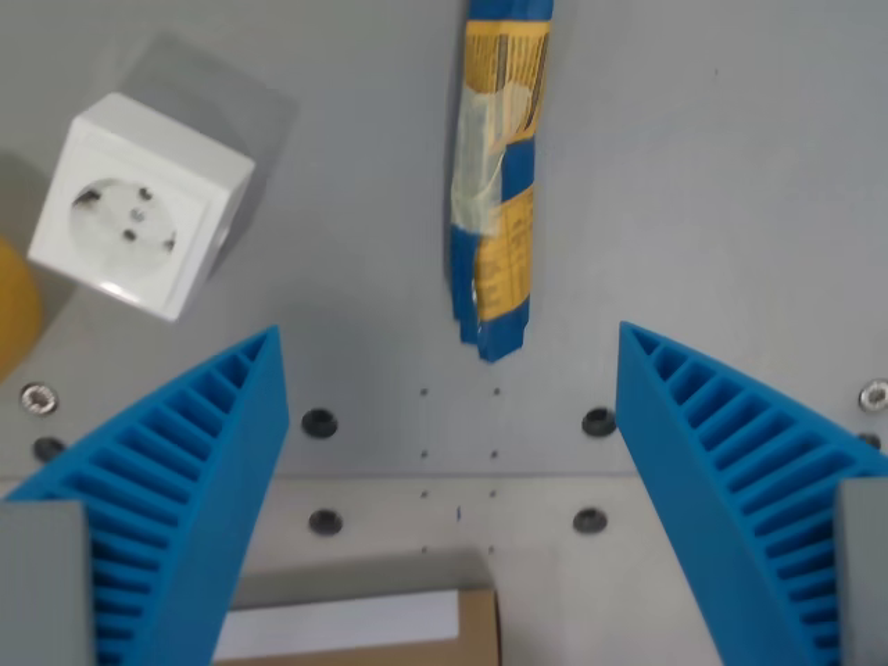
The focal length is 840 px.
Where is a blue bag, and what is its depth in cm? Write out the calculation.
Pixel: (496, 181)
Edge pixels: (453, 175), (533, 182)
Apparent size = √((533 - 453)² + (182 - 175)²) = 80 px
Real size ≈ 3.5 cm
Distance = focal length × real size / apparent size = 840 × 3.5 / 80 = 36.8 cm
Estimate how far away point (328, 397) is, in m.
0.415
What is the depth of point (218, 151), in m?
0.352
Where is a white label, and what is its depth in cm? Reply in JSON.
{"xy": [361, 625], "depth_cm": 44.5}
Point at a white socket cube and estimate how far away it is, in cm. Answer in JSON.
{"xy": [139, 201], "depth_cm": 33.5}
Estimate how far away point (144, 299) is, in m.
0.338
